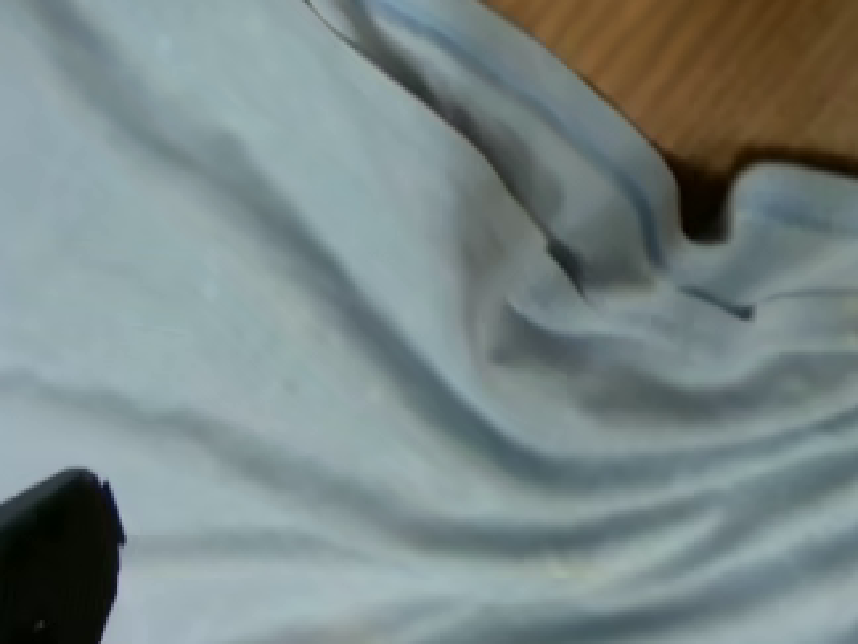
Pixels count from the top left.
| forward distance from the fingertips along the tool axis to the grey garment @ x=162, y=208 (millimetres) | 132 |
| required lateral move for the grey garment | left |
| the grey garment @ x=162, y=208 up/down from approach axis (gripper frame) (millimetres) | down: 24 |
